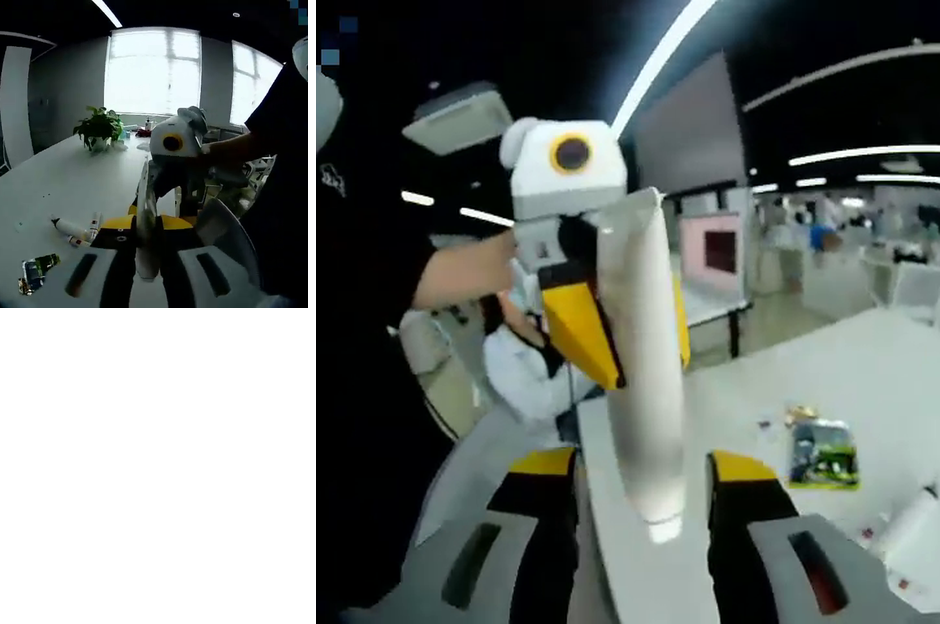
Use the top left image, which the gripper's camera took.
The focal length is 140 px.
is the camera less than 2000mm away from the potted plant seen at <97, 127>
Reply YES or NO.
YES

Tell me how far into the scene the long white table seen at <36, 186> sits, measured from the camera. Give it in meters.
0.517

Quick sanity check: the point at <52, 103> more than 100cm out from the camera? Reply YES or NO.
YES

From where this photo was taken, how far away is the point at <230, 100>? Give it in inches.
82.2

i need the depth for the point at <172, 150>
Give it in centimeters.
18.3

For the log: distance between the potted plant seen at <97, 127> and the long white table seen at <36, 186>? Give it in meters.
0.610

